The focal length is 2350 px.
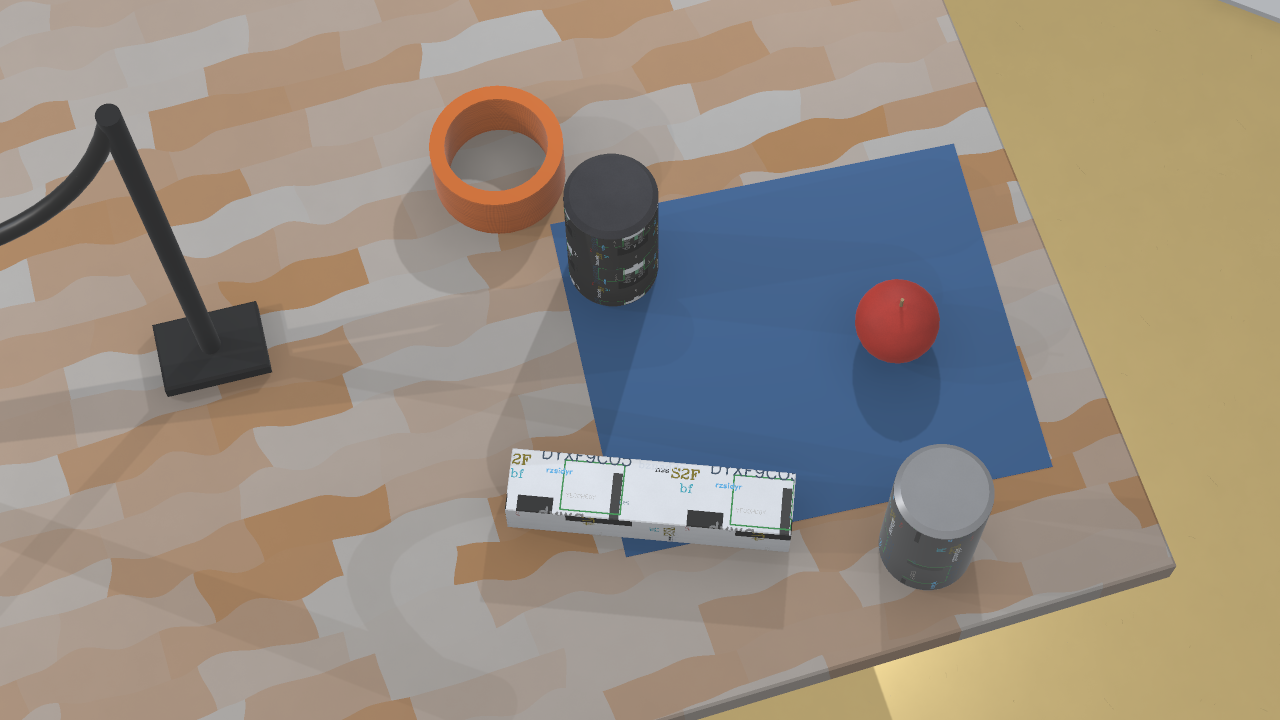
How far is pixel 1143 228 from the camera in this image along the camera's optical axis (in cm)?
278.3

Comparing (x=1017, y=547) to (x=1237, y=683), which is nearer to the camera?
(x=1017, y=547)

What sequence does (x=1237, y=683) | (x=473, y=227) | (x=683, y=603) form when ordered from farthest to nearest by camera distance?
(x=1237, y=683)
(x=473, y=227)
(x=683, y=603)

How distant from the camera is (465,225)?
1.747m

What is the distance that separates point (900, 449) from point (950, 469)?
0.448 ft

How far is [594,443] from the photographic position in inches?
66.16

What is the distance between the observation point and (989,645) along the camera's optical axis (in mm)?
2589

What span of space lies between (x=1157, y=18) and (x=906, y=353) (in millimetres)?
1370

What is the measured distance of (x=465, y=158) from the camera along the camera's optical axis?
69.64 inches

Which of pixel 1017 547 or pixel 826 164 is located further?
pixel 826 164

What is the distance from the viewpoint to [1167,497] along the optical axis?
2.654 meters

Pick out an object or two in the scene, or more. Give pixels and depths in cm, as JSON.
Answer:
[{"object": "box", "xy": [650, 500], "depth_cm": 162.3}]

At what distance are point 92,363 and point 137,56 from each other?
255 millimetres

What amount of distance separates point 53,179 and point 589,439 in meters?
0.455

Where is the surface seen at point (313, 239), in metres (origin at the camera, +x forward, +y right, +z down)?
(1.744, -0.242, -0.089)

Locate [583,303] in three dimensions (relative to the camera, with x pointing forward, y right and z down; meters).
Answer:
(1.722, -0.041, -0.041)

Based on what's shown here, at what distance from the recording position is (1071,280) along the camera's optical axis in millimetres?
2758

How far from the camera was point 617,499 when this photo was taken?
1.623 metres
